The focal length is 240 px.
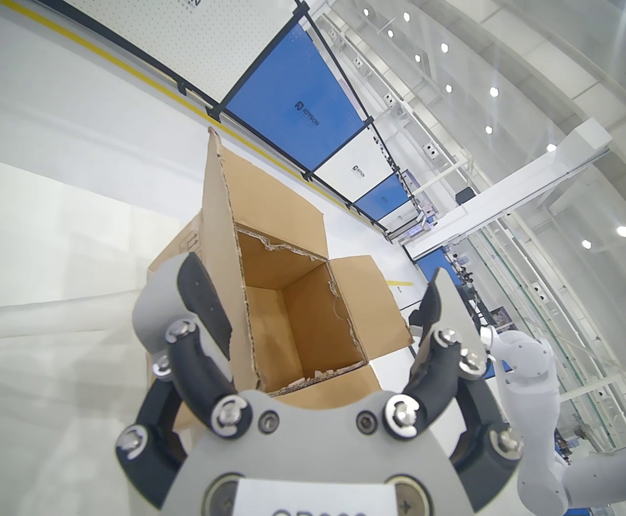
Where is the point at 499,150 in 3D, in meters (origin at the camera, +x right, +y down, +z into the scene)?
(4.969, -2.925, 6.095)

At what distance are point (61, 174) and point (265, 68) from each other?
5.737 ft

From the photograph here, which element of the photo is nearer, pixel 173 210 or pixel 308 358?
pixel 308 358

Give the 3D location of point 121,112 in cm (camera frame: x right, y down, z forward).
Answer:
(-114.5, -85.3, 128.2)

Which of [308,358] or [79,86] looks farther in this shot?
[79,86]

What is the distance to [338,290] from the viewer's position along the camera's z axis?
1.647ft

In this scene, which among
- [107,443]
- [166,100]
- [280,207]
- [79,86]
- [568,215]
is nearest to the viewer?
[107,443]

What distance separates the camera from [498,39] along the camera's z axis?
4638mm

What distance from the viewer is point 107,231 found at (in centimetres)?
34.7

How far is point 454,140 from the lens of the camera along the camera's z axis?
6.725 m

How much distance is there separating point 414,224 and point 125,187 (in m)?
5.653

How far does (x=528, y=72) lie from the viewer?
14.762ft

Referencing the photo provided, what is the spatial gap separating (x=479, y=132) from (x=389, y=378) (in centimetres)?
745.6

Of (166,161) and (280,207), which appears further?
(166,161)

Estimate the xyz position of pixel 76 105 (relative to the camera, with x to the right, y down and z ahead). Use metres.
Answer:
(-1.210, -0.763, 1.061)

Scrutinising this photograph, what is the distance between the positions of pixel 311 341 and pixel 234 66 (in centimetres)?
228.6

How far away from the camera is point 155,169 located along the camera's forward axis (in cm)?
129.2

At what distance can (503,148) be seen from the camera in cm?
604.1

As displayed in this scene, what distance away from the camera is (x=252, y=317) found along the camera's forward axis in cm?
48.1

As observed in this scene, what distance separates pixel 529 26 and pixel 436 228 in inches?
189.93

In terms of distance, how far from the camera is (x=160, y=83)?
5.547ft

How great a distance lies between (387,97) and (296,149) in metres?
5.610

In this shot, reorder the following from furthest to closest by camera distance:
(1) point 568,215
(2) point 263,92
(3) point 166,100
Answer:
1. (1) point 568,215
2. (2) point 263,92
3. (3) point 166,100
